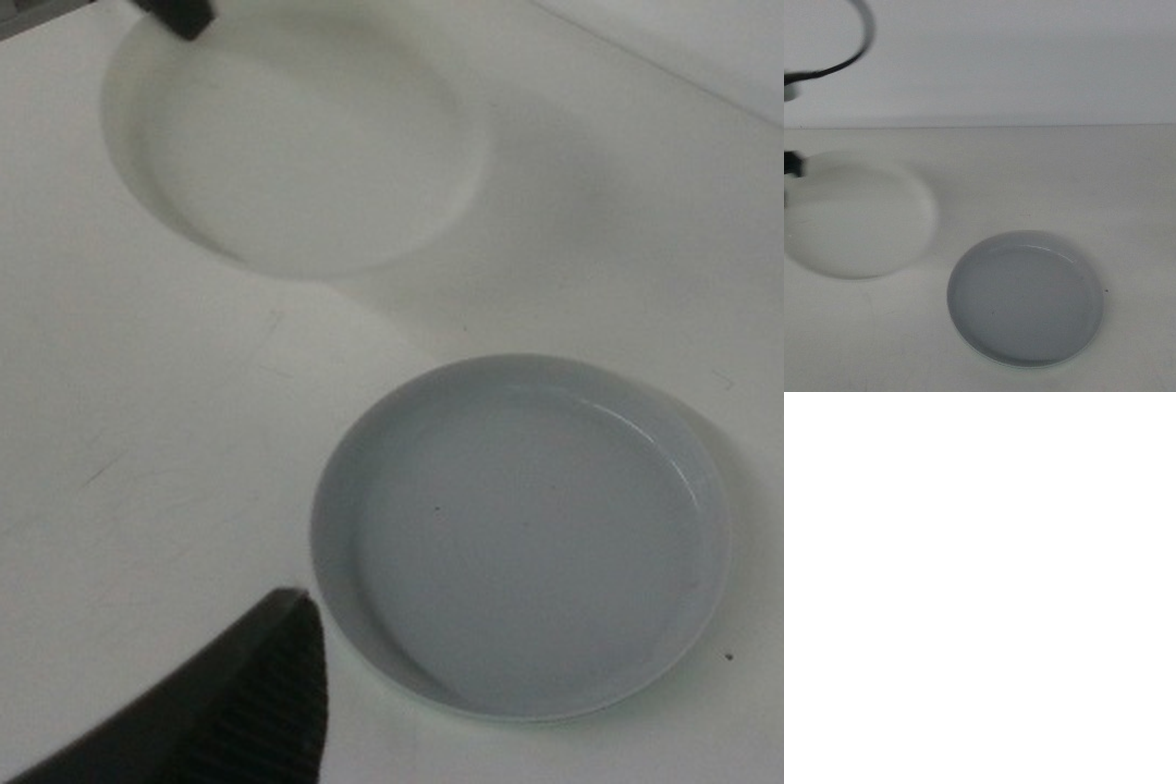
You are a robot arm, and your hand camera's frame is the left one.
Before the grasp: does the grey bowl at (521, 534) fit within a 40 cm grip aperture? Return a boolean.

true

Quick one: depth of the white bowl at (301, 140)?

Roughly 54.2 cm from the viewpoint.

How far away does the grey bowl at (521, 534) sit from the point where this was shot?

Maybe 44.2 cm.

